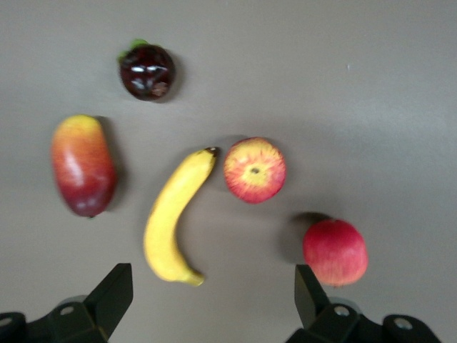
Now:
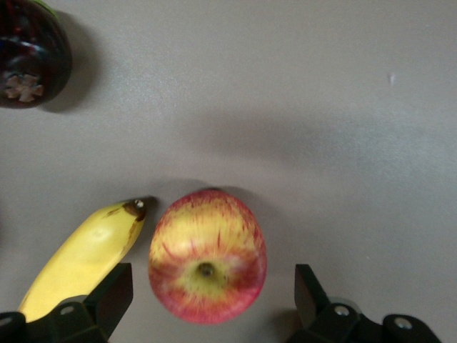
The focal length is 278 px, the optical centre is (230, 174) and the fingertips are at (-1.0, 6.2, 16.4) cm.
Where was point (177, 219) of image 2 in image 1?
[239, 146]
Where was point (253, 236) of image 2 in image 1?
[277, 152]
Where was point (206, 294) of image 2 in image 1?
[256, 183]
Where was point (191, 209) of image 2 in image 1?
[245, 142]
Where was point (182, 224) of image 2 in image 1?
[242, 148]
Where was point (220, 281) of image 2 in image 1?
[263, 176]
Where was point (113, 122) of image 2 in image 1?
[192, 105]
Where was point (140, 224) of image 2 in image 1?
[214, 159]
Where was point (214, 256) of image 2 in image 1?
[259, 161]
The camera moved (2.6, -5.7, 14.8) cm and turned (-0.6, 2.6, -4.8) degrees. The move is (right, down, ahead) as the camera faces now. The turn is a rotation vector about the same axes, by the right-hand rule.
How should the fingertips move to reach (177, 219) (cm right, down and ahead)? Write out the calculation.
Match in image 1: (239, 146)
Lens distortion: small
With the camera's turn undone = (239, 146) rotated by (0.6, -2.6, 4.8) degrees = (229, 143)
Disparity in y = 143 - 219 = -76 px
Pixels from centre = 143 - 174 = -31 px
Depth = (focal length * move down - pixels from centre * move ahead) / disparity = (278 * (-5.7) - (-31) * 14.8) / (-76) = (-1584.6 - (-458.8)) / (-76) = -1125.8 / (-76) = 14.8 cm
Right of the camera = (x - centre x) * depth / focal length = (177 - 230) * 14.8 / 278 = -2.8 cm
Down from the camera = (y - centre y) * depth / focal length = (219 - 174) * 14.8 / 278 = 2.4 cm
From the fingertips = (right, down, depth) - fingertips = (-2.8, 2.4, 14.8) - (-1.0, 6.2, 16.4) = (-1.8, -3.8, -1.6) cm
Would the fingertips close on that exact spot? no
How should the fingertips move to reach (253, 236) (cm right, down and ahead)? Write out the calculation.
Match in image 1: (277, 152)
Lens distortion: small
With the camera's turn undone = (277, 152) rotated by (0.6, -2.6, 4.8) degrees = (266, 153)
Disparity in y = 153 - 236 = -83 px
Pixels from centre = 153 - 174 = -21 px
Depth = (focal length * move down - pixels from centre * move ahead) / disparity = (278 * (-5.7) - (-21) * 14.8) / (-83) = (-1584.6 - (-310.8)) / (-83) = -1273.8 / (-83) = 15.3 cm
Right of the camera = (x - centre x) * depth / focal length = (253 - 230) * 15.3 / 278 = 1.3 cm
Down from the camera = (y - centre y) * depth / focal length = (236 - 174) * 15.3 / 278 = 3.4 cm
From the fingertips = (right, down, depth) - fingertips = (1.3, 3.4, 15.3) - (-1.0, 6.2, 16.4) = (2.3, -2.8, -1.1) cm
Would the fingertips close on that exact spot? no
